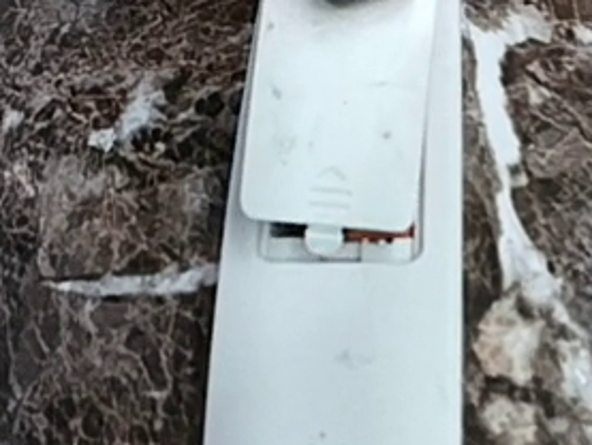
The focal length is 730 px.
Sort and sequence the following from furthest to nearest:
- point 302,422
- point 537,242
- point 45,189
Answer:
point 45,189 > point 537,242 > point 302,422

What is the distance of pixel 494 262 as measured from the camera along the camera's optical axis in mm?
121

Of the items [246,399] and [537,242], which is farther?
[537,242]

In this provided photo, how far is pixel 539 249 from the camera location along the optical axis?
0.12 meters

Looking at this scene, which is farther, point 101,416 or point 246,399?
point 101,416

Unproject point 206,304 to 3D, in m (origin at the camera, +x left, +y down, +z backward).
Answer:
(0.016, 0.014, -0.127)

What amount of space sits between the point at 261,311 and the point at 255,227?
1.3 centimetres

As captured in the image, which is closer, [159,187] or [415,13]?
[415,13]

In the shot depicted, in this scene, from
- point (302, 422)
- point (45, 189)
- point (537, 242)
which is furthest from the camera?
point (45, 189)

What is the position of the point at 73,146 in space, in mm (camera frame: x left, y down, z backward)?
(46, -16, -146)

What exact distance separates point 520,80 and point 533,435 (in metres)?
0.07

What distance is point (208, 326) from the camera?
125 mm

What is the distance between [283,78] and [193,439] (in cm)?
6.0

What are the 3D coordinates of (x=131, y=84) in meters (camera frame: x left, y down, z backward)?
(0.035, -0.029, -0.150)

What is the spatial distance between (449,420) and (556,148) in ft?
0.20

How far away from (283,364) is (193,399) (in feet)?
0.10

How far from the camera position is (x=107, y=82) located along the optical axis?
152 millimetres

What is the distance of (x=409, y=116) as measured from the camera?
0.316 feet

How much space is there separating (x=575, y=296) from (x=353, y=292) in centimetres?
4.2

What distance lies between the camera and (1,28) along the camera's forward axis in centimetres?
16.5

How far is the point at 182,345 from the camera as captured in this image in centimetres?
12.5

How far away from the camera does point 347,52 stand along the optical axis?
0.10 meters

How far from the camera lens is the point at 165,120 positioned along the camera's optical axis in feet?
0.47
